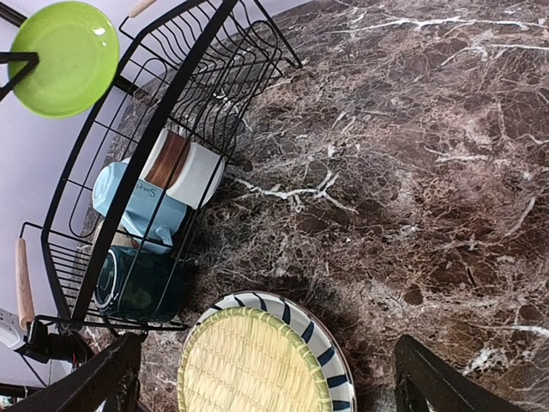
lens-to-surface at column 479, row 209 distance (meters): 0.195
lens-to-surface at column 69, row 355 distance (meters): 0.497
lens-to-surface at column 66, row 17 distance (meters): 0.255
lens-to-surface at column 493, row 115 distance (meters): 0.205
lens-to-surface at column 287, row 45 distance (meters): 0.342
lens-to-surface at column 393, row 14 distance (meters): 0.312
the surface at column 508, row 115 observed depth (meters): 0.196
